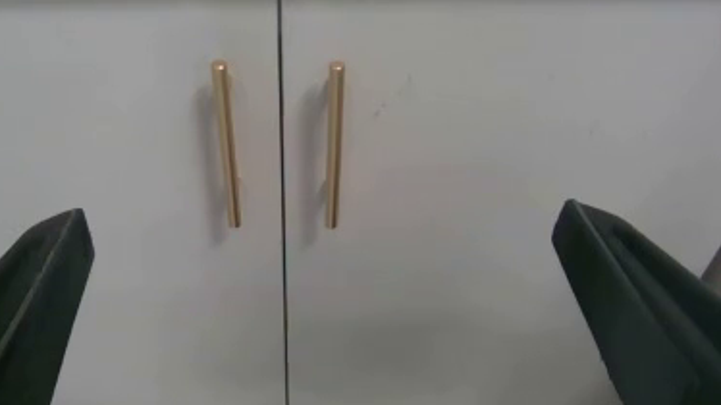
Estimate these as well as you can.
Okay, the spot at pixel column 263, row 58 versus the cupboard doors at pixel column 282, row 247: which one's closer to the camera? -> The spot at pixel column 263, row 58
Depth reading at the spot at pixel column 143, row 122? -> 467 millimeters
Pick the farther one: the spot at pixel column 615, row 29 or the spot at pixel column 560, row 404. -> The spot at pixel column 560, row 404
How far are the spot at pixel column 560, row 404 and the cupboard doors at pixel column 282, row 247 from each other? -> 439 millimeters
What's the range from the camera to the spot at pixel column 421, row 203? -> 549 millimeters
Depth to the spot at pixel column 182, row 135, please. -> 479 millimeters
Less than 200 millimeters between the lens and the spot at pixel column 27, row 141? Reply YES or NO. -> NO
